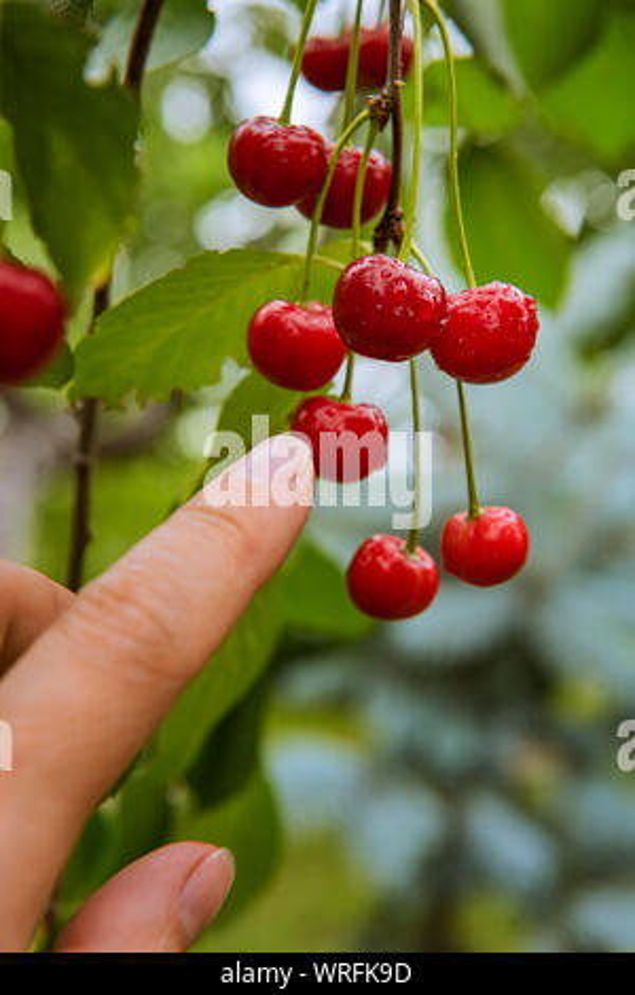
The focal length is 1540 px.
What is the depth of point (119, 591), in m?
0.24
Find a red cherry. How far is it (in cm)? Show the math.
Pixel: (388, 308)
Opposite edges: (335, 291), (443, 324)
Apparent span = √((443 - 335)² + (324 - 291)²) = 113 px
Actual span ≈ 1.8 cm
Distance from the camera = focal length · actual span / apparent span = 1540 · 1.8 / 113 = 24.5 cm
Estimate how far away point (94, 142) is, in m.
0.23
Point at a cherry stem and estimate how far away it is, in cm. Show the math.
Pixel: (356, 242)
Opposite edges: (346, 403), (371, 121)
Apparent span = √((371 - 346)² + (403 - 121)²) = 283 px
Actual span ≈ 5.1 cm
Distance from the camera = focal length · actual span / apparent span = 1540 · 5.1 / 283 = 27.8 cm
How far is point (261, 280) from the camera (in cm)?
28.8
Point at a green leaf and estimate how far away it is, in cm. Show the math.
Pixel: (183, 324)
Opposite edges: (73, 392), (299, 257)
Apparent span = √((299 - 73)² + (392 - 257)²) = 263 px
Actual span ≈ 4.9 cm
Distance from the camera = focal length · actual span / apparent span = 1540 · 4.9 / 263 = 28.7 cm
